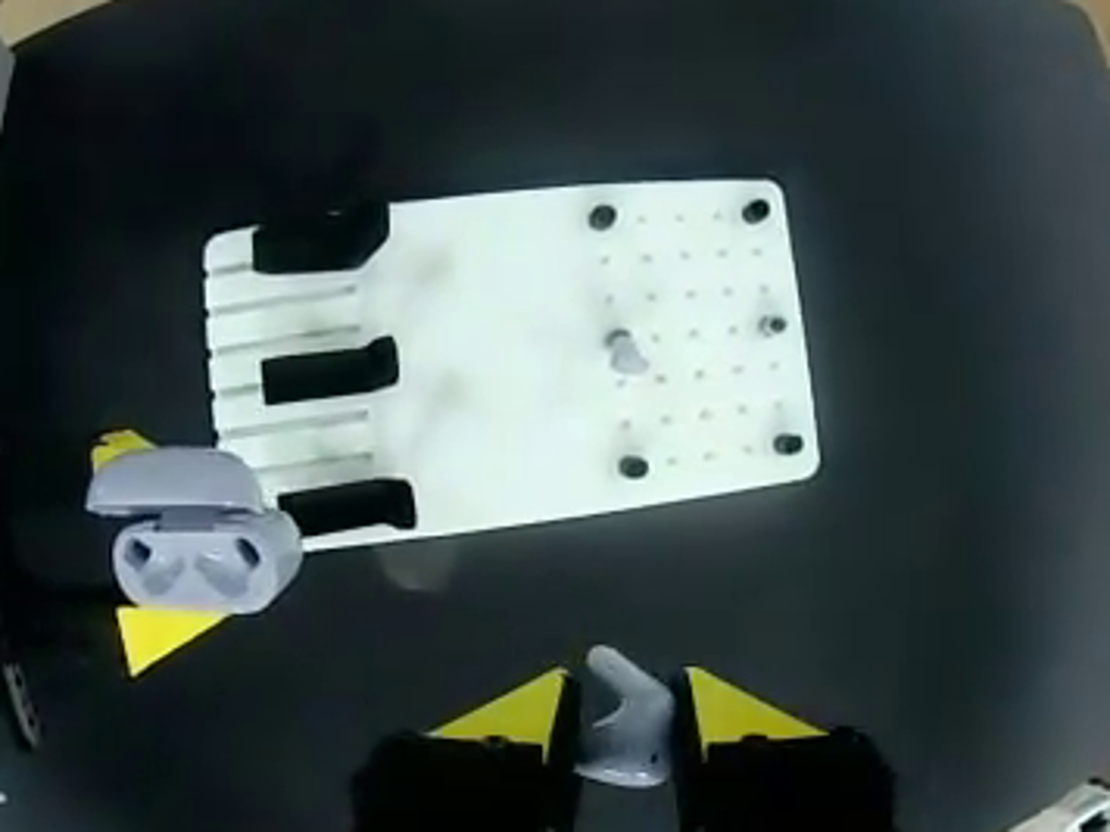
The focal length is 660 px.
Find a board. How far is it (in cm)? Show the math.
Location: (696, 241)
Edge pixels: (488, 195), (526, 523)
Size in pixels = √((526 − 488)² + (523 − 195)²) = 330 px
Physical size ≈ 15.7 cm
Distance from the camera = focal length × physical size ÷ size in pixels = 660 × 15.7 ÷ 330 = 31.4 cm
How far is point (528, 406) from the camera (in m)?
0.30
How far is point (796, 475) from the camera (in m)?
0.33
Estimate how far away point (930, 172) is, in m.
0.36
